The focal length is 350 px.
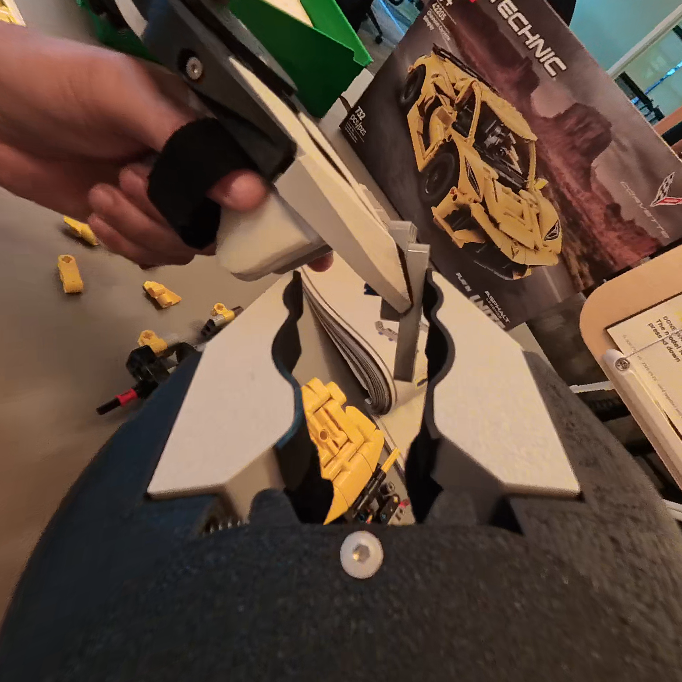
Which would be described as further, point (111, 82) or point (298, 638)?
point (111, 82)

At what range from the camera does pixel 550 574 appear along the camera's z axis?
48mm

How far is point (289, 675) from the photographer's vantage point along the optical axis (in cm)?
4.4

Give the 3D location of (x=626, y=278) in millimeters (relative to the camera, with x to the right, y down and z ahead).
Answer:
(294, -66, 332)

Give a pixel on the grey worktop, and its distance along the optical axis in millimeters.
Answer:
[6, 346], 195 millimeters

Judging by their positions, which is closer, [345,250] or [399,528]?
[399,528]

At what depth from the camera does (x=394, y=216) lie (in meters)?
0.481

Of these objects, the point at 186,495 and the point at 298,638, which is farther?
the point at 186,495

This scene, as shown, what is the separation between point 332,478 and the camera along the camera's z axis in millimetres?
188

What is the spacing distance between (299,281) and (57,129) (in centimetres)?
10.8

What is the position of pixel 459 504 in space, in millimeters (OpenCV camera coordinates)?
(20, 27, 60)

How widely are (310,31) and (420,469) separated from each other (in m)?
0.449

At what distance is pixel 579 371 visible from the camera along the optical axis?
2.355 meters

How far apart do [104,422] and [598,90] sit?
49.2 cm

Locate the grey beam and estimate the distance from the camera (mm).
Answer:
(407, 314), 135 mm

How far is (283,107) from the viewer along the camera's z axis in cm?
12.4

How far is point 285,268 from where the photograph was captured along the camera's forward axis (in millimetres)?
167

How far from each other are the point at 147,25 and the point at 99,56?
0.033 m

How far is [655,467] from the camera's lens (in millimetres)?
2095
